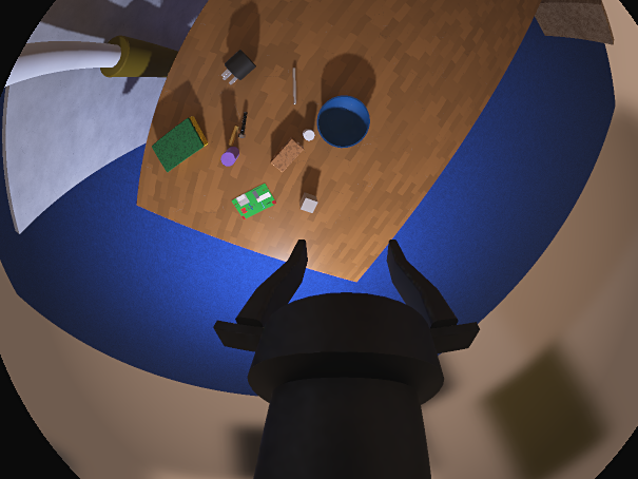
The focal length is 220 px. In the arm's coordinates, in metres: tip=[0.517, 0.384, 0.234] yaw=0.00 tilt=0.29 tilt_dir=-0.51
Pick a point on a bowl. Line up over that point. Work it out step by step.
Bowl: at (343, 121)
Going straight down, the gripper lands at: (306, 150)
Gap right in the picture ≈ 0.074 m
Gap up in the picture ≈ 0.054 m
Picture right, in the arm's axes = (cos(yaw), sin(yaw)) = (cos(0.00), sin(0.00)) = (1.000, 0.000)
Picture up, in the arm's axes = (-sin(yaw), cos(yaw)) = (0.000, 1.000)
Move = gap right × picture right + gap up × picture up = 0.074 × (1.000, 0.000) + 0.054 × (0.000, 1.000) = (0.074, 0.054) m
Target = tip + move = (0.517, 0.384) + (0.074, 0.054) = (0.591, 0.438) m
Distance to move = √(0.074² + 0.054²) = 0.092 m
Already lined up (within 0.02 m)? 0.092 ≥ 0.02, so no
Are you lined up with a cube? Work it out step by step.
Cube: at (308, 203)
Going straight down, the gripper lands at: (306, 150)
Gap right in the picture ≈ -0.009 m
Gap up in the picture ≈ -0.104 m
Picture right, in the arm's axes = (cos(yaw), sin(yaw)) = (cos(0.00), sin(0.00)) = (1.000, 0.000)
Picture up, in the arm's axes = (-sin(yaw), cos(yaw)) = (0.000, 1.000)
Move = gap right × picture right + gap up × picture up = -0.009 × (1.000, 0.000) + (-0.104) × (0.000, 1.000) = (-0.009, -0.104) m
Target = tip + move = (0.517, 0.384) + (-0.009, -0.104) = (0.508, 0.280) m
Distance to move = √((-0.009)² + (-0.104)²) = 0.104 m
Lined up (within 0.02 m)? 0.104 ≥ 0.02, so no
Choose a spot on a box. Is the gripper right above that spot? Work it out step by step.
Box: at (287, 154)
Going straight down, the gripper lands at: (306, 150)
Gap right in the picture ≈ -0.039 m
Gap up in the picture ≈ 0.003 m
Picture right, in the arm's axes = (cos(yaw), sin(yaw)) = (cos(0.00), sin(0.00)) = (1.000, 0.000)
Picture up, in the arm's axes = (-sin(yaw), cos(yaw)) = (0.000, 1.000)
Move = gap right × picture right + gap up × picture up = -0.039 × (1.000, 0.000) + 0.003 × (0.000, 1.000) = (-0.039, 0.003) m
Target = tip + move = (0.517, 0.384) + (-0.039, 0.003) = (0.478, 0.387) m
Distance to move = √((-0.039)² + 0.003²) = 0.039 m
Lined up (within 0.02 m)? 0.039 ≥ 0.02, so no
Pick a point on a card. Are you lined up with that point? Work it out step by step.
Card: at (254, 202)
Going straight down, the gripper lands at: (306, 150)
Gap right in the picture ≈ -0.124 m
Gap up in the picture ≈ -0.096 m
Picture right, in the arm's axes = (cos(yaw), sin(yaw)) = (cos(0.00), sin(0.00)) = (1.000, 0.000)
Picture up, in the arm's axes = (-sin(yaw), cos(yaw)) = (0.000, 1.000)
Move = gap right × picture right + gap up × picture up = -0.124 × (1.000, 0.000) + (-0.096) × (0.000, 1.000) = (-0.124, -0.096) m
Target = tip + move = (0.517, 0.384) + (-0.124, -0.096) = (0.393, 0.288) m
Distance to move = √((-0.124)² + (-0.096)²) = 0.157 m
Lined up (within 0.02 m)? 0.157 ≥ 0.02, so no
